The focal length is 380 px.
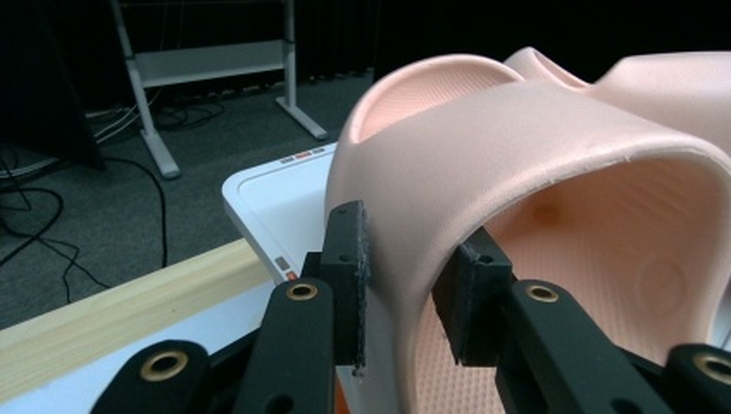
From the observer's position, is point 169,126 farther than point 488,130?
Yes

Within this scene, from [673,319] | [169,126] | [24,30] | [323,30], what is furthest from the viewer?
[323,30]

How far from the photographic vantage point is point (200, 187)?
157.0cm

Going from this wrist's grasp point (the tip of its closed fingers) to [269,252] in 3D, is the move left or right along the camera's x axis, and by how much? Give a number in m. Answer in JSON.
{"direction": "left", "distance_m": 0.061}

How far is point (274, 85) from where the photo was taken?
238.6 centimetres

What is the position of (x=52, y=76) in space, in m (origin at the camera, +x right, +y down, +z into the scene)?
(-0.978, -0.408, 1.160)

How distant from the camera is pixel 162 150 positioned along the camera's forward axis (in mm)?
1670

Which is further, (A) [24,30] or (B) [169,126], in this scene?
(B) [169,126]

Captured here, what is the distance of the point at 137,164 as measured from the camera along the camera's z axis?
1.639m

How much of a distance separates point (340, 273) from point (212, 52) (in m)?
1.994

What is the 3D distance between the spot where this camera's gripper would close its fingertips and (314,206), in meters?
0.129

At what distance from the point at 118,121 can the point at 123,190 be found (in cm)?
51.9

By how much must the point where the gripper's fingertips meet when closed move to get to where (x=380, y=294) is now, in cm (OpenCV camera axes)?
(-0.6, 1.4, -2.2)

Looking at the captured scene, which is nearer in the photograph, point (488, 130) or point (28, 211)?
point (488, 130)

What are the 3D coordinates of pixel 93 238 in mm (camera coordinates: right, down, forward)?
(-954, 111, 1305)

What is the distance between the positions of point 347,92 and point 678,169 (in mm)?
2464

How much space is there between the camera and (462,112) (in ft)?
0.364

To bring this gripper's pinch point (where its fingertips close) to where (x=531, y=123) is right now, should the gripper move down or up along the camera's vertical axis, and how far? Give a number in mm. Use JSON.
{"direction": "up", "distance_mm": 28}

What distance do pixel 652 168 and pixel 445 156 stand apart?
82 millimetres

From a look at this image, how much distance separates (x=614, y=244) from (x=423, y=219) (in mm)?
119

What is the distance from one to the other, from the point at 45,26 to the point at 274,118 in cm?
110.0

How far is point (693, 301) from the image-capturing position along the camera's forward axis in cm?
12.6

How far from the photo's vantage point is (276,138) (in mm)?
1928

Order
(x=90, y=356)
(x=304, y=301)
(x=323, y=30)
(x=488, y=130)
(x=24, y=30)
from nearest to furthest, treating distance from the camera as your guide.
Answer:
(x=304, y=301)
(x=488, y=130)
(x=90, y=356)
(x=24, y=30)
(x=323, y=30)

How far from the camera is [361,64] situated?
2.658m

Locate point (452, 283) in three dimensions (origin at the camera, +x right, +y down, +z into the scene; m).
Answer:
(0.019, 0.017, 0.082)

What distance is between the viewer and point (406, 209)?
9.4 cm
